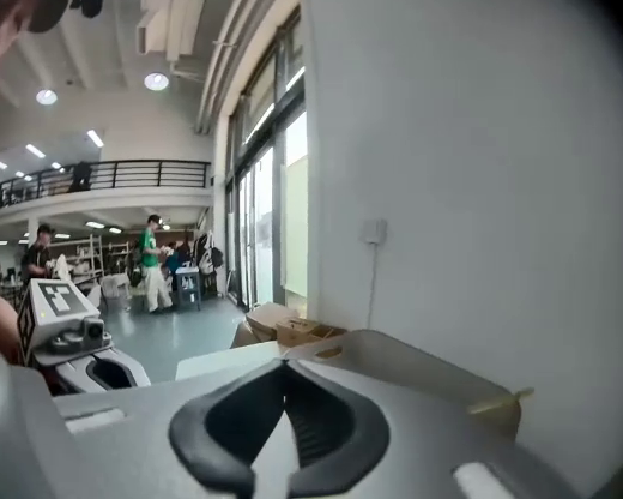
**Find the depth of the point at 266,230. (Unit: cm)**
224.6 cm

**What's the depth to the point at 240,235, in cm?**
322.9 cm

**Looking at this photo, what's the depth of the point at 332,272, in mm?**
846 mm

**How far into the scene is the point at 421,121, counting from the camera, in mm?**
503 mm

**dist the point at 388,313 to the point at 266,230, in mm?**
1900 mm

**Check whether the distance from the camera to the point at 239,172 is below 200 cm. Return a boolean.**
false

